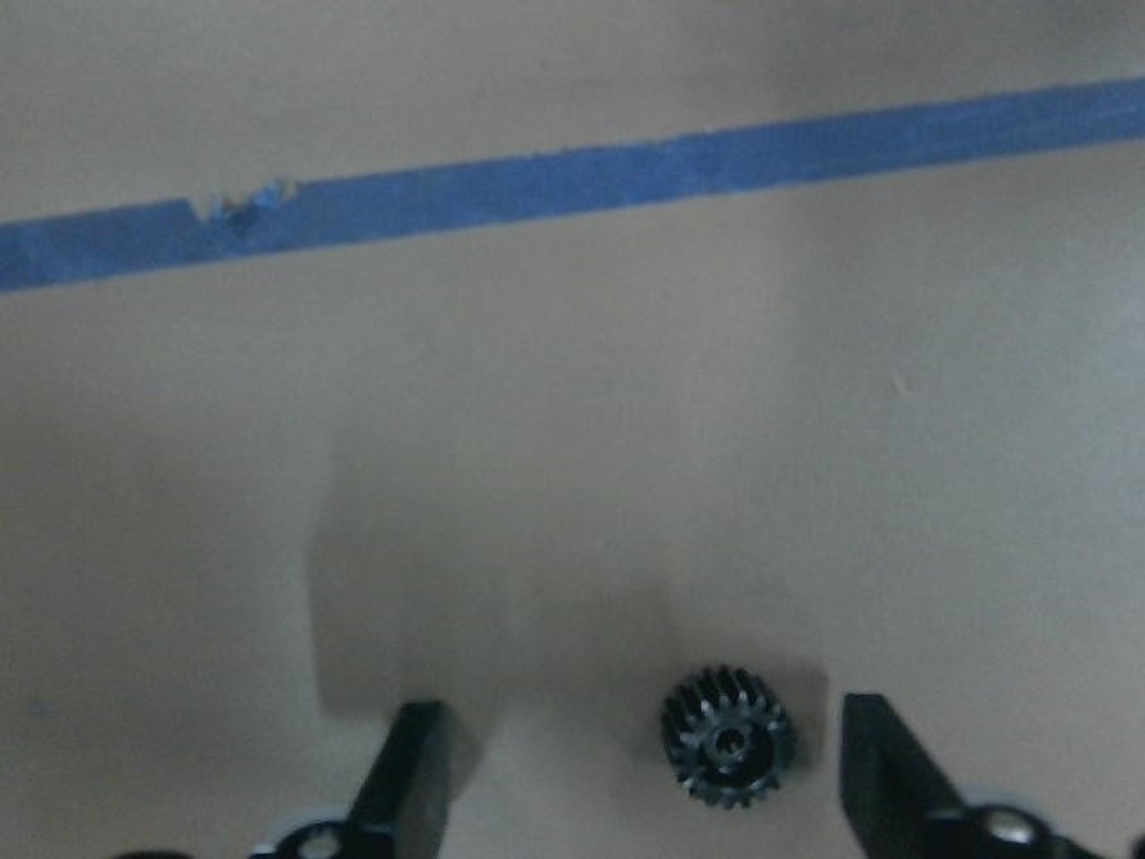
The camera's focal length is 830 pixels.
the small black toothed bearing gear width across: 2.2 centimetres
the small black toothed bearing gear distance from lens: 14.4 centimetres
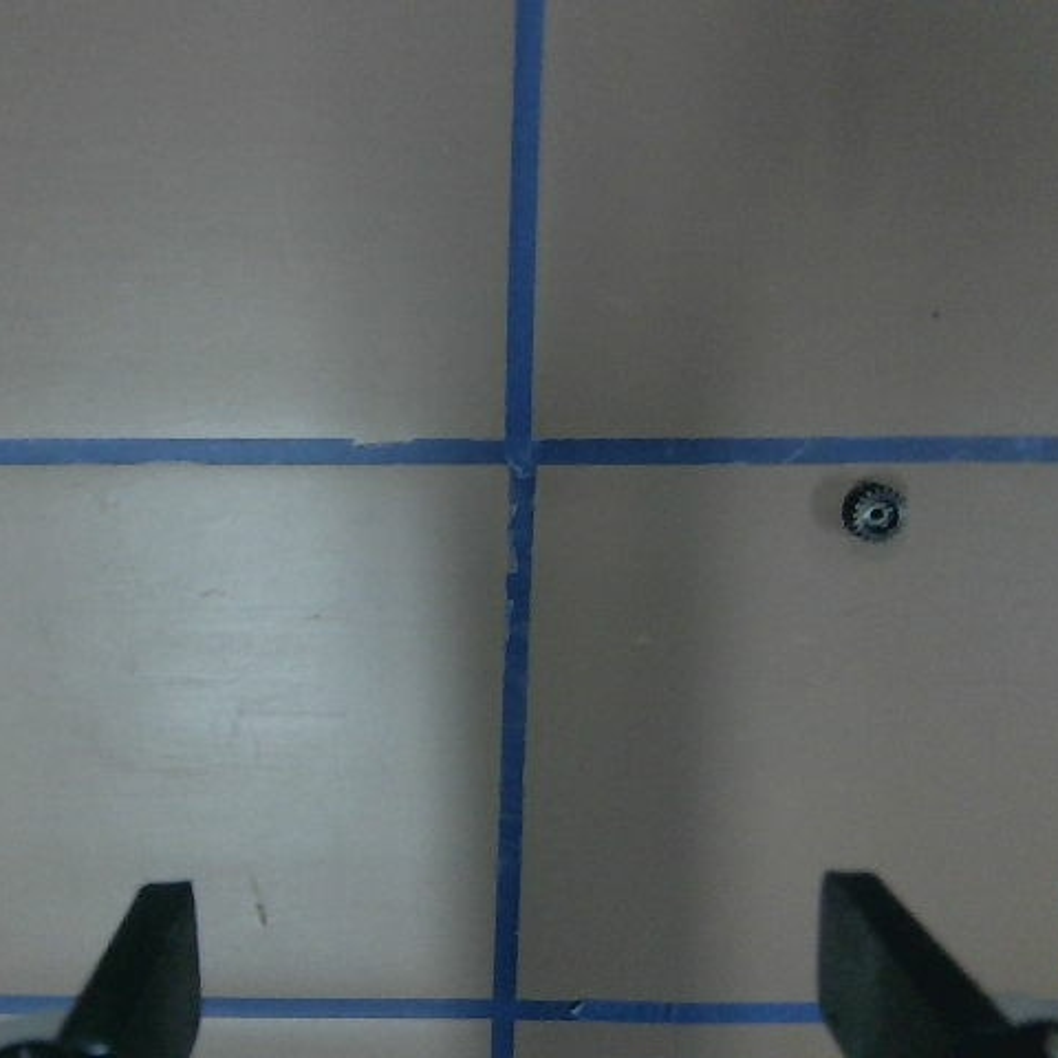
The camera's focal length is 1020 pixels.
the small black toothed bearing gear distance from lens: 38.4 centimetres
